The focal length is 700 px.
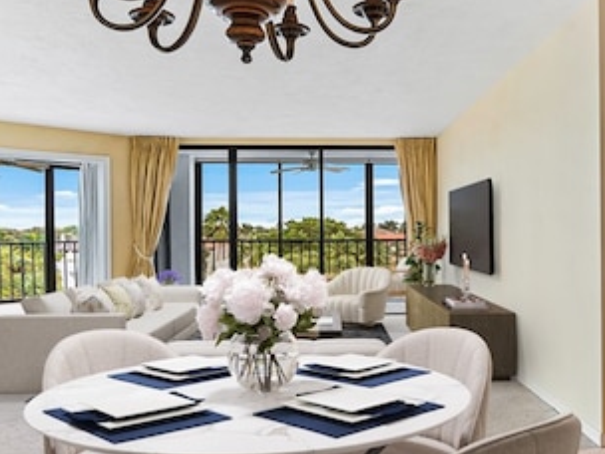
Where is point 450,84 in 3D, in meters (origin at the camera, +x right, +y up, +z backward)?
(1.26, 1.21, -5.82)

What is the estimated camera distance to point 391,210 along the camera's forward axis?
983cm

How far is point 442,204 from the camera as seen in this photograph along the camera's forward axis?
8.90 m

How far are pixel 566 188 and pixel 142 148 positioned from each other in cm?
634

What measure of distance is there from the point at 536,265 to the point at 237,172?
5732 mm

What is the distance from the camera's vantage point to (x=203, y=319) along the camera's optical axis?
6.36 feet

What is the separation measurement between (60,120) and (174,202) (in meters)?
2.27

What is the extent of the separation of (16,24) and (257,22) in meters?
3.07

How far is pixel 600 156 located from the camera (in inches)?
138

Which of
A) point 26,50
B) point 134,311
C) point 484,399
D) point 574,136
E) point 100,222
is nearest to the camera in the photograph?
point 484,399

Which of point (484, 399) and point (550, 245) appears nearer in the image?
point (484, 399)

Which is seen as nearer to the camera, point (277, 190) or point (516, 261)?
point (516, 261)

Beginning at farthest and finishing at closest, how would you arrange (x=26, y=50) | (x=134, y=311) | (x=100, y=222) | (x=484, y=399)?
1. (x=100, y=222)
2. (x=134, y=311)
3. (x=26, y=50)
4. (x=484, y=399)

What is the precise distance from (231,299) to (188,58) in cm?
361

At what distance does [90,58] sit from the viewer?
511cm

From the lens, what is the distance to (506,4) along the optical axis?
3.72 metres

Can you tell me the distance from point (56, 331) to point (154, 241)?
410cm

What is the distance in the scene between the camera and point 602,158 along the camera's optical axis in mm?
3498

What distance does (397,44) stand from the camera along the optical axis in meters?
4.60

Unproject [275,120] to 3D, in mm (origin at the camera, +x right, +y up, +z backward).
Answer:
(-276, 1178, -7803)

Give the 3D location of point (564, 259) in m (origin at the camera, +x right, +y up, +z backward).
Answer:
(1.58, -0.20, -4.09)

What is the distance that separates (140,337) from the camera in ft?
9.02
